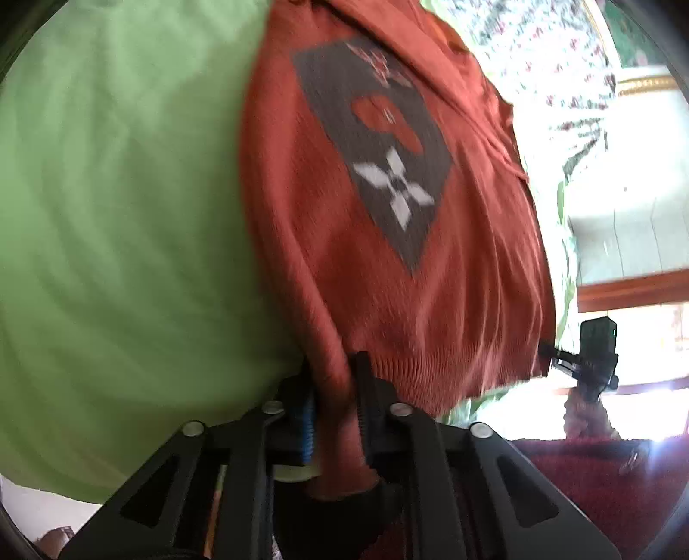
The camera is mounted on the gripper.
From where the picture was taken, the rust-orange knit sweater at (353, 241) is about 133 mm away.
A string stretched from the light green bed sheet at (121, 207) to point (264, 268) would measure 74 mm.
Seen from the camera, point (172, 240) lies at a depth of 95 mm.
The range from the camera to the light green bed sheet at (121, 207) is 82 mm.
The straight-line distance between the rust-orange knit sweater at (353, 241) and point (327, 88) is 108 mm.
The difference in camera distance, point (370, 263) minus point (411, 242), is -23 mm.
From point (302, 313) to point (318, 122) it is 109 mm.
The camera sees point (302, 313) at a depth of 105 mm.
